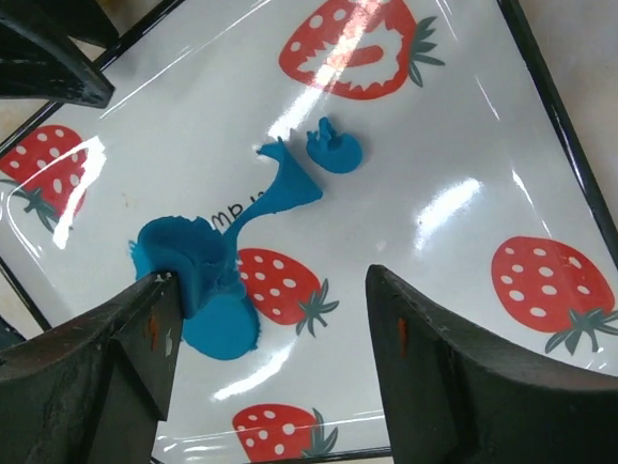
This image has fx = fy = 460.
In which lateral direction, left or right, does the white strawberry tray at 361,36 sit relative to the gripper?
Answer: right
Must the end effector translate rightward to align with the smooth round blue dumpling wrapper at 222,327? True or false?
Answer: false
How far does the smooth round blue dumpling wrapper at 222,327 lie from the point of view of this shot? I need it in inches. Leave out the unit.
Answer: 11.2
What's the distance to the white strawberry tray from the camera position? I need it in inches. Leave out the unit.
Answer: 7.6
